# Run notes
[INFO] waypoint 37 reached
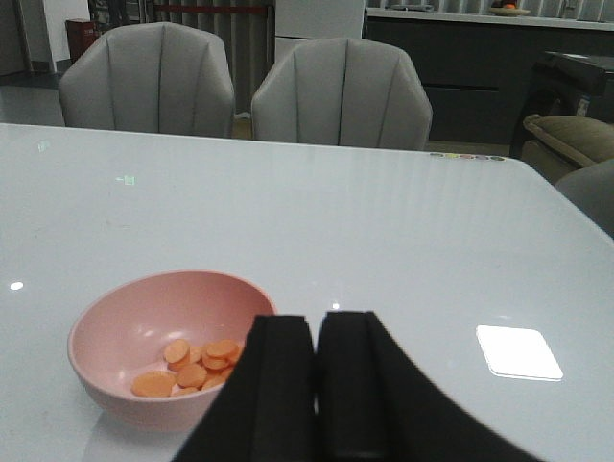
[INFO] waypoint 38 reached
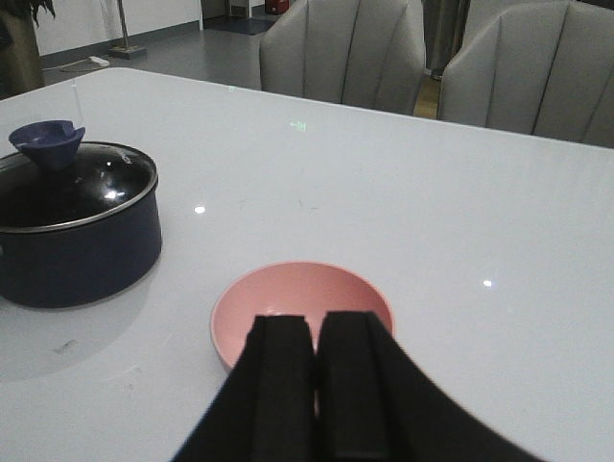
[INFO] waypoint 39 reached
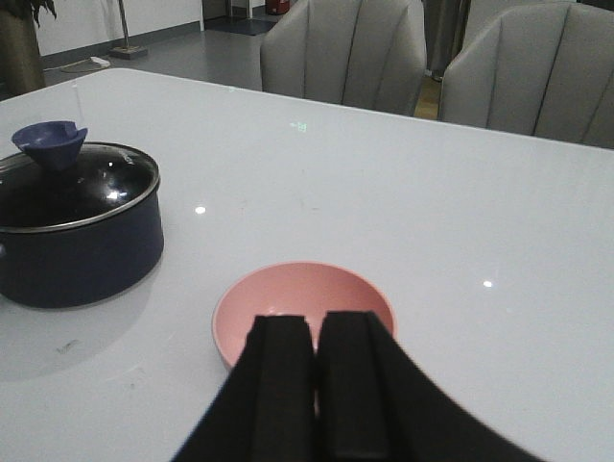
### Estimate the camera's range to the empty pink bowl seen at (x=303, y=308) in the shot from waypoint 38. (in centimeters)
40.3 cm

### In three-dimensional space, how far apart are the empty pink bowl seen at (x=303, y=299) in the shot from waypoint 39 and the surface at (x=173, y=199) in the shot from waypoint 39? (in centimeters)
27.4 cm

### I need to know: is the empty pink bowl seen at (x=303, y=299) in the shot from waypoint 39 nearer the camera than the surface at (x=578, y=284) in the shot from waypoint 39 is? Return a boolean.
True

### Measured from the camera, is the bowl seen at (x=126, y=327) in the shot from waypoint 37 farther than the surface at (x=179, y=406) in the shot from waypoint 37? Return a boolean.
True

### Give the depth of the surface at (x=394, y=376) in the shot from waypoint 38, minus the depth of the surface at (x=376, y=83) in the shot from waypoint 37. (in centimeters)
-119.3 cm

